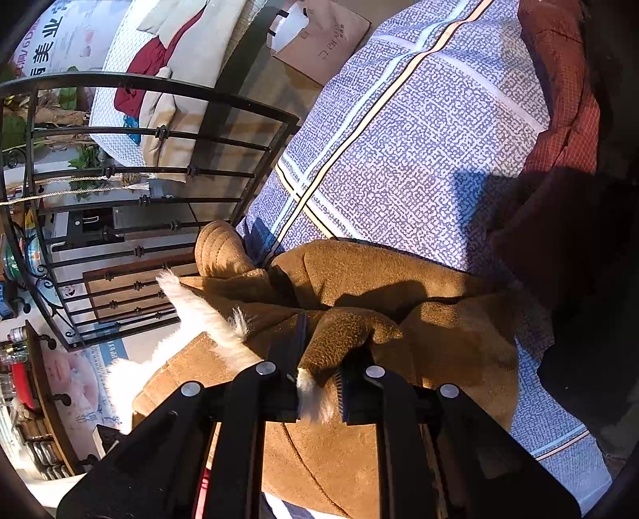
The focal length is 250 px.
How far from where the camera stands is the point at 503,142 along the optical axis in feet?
0.331

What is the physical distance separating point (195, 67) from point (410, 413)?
118.0 centimetres

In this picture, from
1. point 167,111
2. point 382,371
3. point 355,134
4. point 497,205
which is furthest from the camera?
point 167,111

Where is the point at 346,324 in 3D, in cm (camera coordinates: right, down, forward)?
(1.2, 2.8, 10.3)

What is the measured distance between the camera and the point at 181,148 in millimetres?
905

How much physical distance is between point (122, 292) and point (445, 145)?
119.0cm

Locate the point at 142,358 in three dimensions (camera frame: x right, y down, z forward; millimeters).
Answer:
(-962, 537, 1006)

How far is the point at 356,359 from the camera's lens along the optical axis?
0.292 ft

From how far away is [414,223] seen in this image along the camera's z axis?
0.156m

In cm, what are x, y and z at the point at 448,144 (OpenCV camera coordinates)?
(8.2, -7.3, 12.6)

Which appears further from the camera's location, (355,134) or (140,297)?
(140,297)

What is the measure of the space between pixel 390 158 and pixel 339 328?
0.121 m

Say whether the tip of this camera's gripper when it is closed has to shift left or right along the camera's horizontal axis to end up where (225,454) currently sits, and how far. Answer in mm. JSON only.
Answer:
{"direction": "left", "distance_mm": 24}

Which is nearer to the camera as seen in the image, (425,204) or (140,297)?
(425,204)

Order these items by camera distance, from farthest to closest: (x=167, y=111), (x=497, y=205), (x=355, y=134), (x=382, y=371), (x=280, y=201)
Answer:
(x=167, y=111) → (x=280, y=201) → (x=355, y=134) → (x=497, y=205) → (x=382, y=371)

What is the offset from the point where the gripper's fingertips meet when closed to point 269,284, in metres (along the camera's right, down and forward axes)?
(-0.043, -0.016, 0.077)

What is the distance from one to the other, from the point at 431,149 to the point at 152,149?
1.182 meters

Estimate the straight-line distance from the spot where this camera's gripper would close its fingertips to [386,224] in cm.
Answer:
8.8

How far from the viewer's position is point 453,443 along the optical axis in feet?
0.148

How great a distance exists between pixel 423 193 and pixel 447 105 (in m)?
0.063

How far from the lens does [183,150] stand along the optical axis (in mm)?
922

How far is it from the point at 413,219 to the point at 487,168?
0.205 feet

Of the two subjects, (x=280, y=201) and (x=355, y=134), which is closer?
(x=355, y=134)

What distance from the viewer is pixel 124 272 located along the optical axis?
2.455 feet

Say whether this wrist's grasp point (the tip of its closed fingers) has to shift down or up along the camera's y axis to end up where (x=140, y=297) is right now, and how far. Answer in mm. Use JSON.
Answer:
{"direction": "down", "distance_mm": 142}

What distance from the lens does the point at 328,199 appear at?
19.8 cm

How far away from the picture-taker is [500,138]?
0.332 ft
